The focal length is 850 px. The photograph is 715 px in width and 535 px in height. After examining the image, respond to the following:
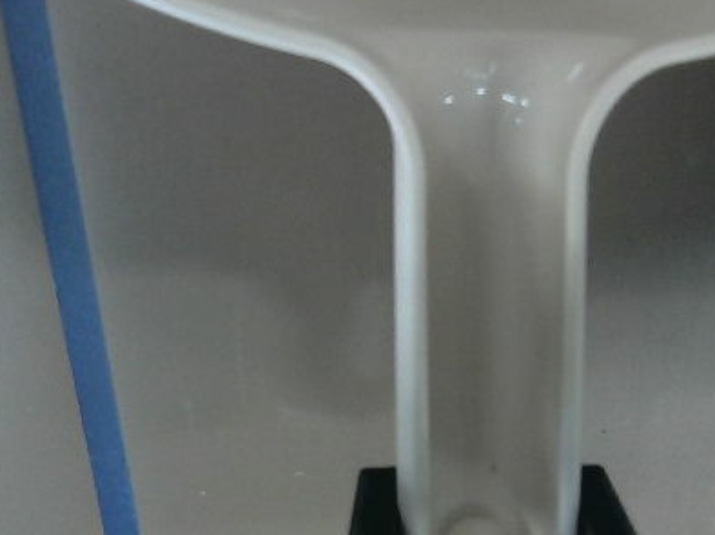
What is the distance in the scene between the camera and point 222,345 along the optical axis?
22.3 centimetres

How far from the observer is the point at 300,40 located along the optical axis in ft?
0.465

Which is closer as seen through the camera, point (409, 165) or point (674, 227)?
point (409, 165)

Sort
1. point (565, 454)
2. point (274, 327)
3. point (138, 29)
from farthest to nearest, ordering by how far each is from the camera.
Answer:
point (274, 327) > point (138, 29) > point (565, 454)

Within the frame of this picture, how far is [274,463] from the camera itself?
0.236 meters

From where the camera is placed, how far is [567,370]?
5.62 inches

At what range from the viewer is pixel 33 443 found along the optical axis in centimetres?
23.4

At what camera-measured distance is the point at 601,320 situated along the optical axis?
22.0cm

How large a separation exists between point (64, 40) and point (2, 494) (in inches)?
4.92

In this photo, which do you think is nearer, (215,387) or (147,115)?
(147,115)

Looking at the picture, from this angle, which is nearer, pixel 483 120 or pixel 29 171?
pixel 483 120

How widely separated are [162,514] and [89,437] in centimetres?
3.0

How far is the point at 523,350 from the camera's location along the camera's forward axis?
5.87 inches

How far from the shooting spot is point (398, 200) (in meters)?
0.145

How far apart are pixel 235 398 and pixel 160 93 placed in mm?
81

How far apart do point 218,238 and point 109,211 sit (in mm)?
26

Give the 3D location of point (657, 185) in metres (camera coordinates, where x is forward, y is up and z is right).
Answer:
(0.207, 0.020, 0.075)

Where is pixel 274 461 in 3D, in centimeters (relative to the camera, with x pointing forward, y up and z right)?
(23.5, -5.4, -2.3)

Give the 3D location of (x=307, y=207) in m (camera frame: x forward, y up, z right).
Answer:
(0.210, 0.015, -0.012)

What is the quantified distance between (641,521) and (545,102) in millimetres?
153

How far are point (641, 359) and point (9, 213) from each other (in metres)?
0.165

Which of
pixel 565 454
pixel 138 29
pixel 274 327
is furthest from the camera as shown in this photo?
pixel 274 327

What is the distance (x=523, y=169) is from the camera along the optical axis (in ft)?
0.477
